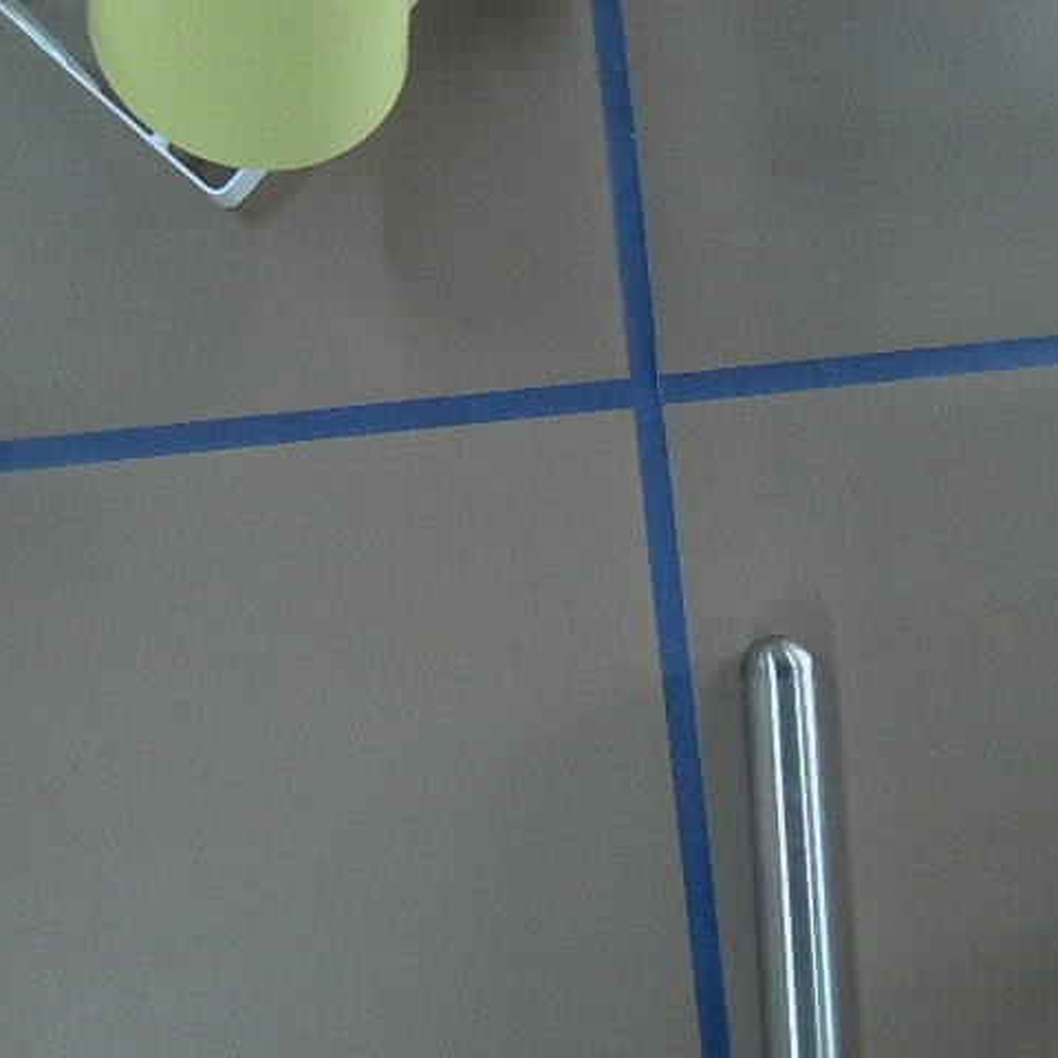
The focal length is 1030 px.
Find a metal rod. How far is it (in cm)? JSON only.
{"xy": [783, 710], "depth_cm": 32.6}
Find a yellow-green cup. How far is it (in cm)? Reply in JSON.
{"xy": [247, 82], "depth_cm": 22.3}
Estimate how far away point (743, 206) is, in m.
0.34
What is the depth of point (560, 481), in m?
0.33
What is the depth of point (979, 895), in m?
0.34
